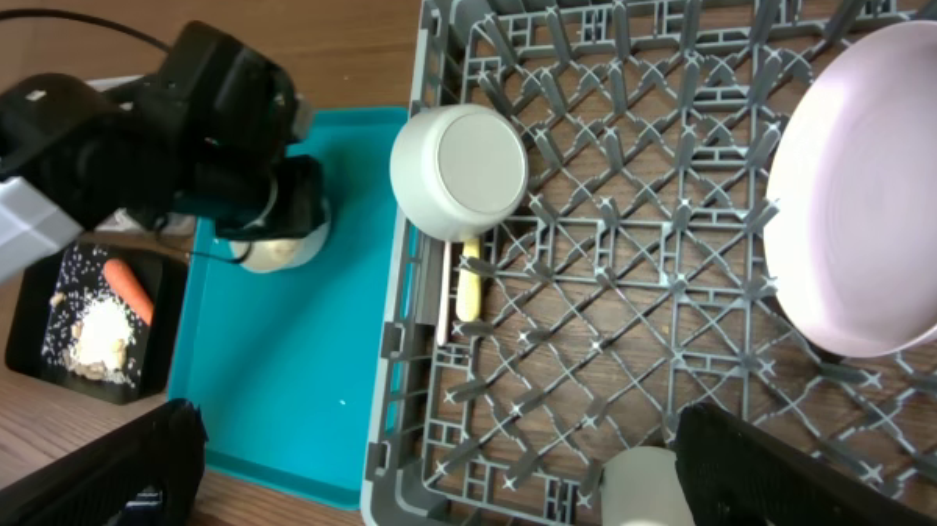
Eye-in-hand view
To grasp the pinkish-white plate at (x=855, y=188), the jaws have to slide right.
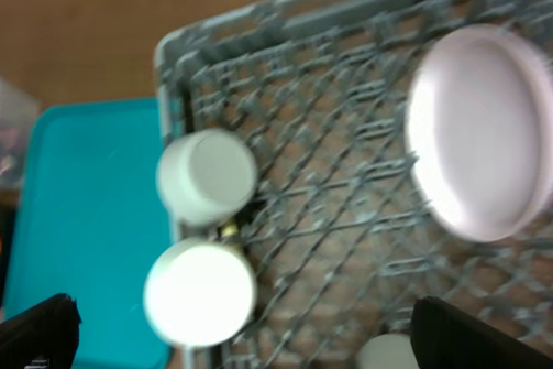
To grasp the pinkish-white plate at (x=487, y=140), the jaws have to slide right.
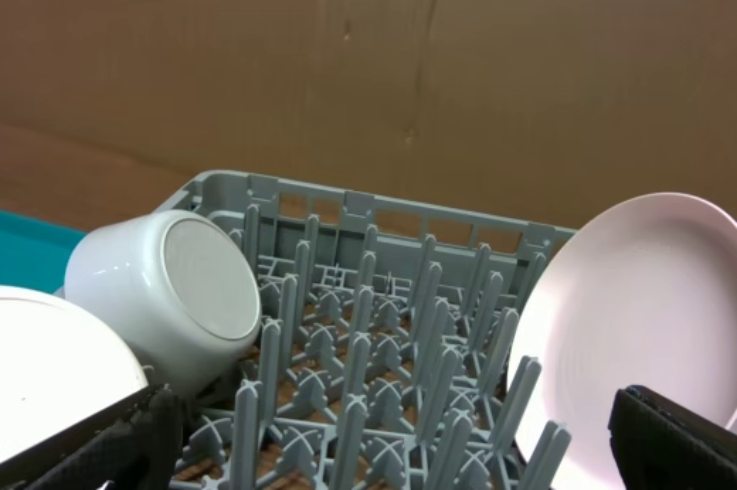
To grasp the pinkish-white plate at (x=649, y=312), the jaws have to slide right.
